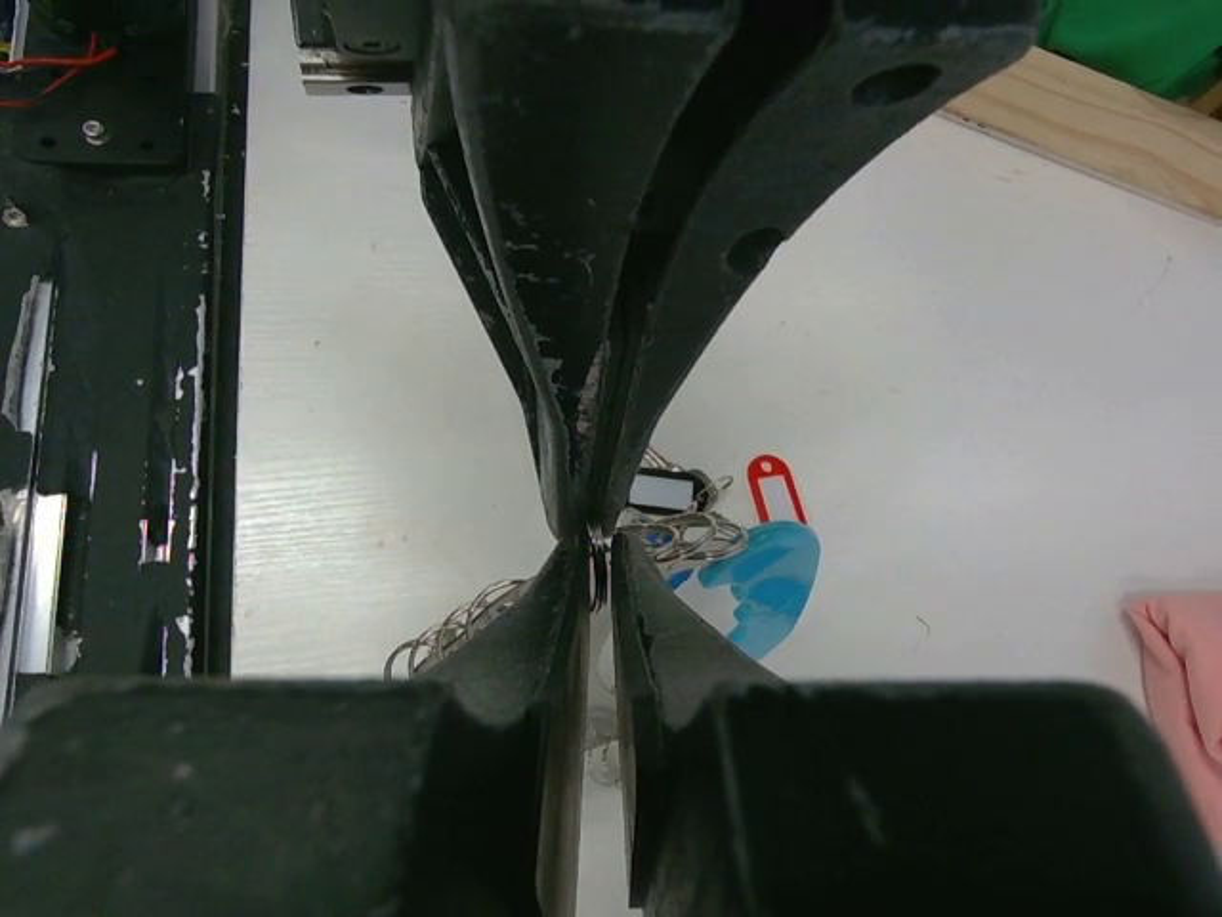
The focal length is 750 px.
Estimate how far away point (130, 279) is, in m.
0.329
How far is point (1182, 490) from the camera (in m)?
0.413
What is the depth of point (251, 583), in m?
0.301
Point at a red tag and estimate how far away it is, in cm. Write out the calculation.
Position in the image: (774, 491)
Endpoints: (763, 454), (783, 520)
Span in pixels = √((783 - 763)² + (520 - 454)²) = 69 px
True span ≈ 3.4 cm
Depth = focal length × true span / span in pixels = 750 × 3.4 / 69 = 37.0 cm
